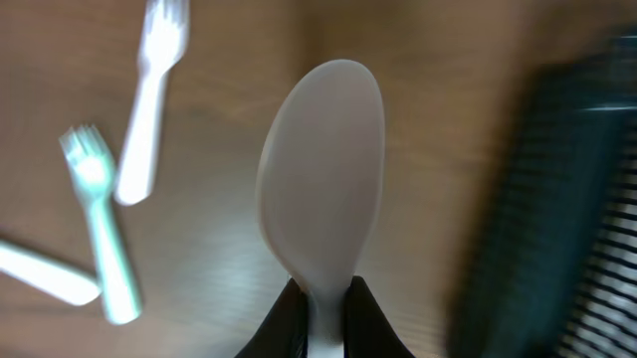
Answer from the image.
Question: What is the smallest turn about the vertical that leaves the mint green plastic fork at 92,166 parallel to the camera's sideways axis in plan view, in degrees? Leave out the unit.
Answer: 79

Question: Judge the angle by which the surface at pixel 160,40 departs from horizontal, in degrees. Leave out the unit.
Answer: 1

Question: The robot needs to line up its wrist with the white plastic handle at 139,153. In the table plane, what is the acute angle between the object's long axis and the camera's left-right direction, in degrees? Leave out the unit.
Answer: 78

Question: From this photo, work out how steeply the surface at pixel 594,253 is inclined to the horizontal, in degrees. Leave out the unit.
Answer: 84

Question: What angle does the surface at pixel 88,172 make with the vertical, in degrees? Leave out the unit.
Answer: 83

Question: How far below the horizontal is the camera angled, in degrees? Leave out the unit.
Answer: 83

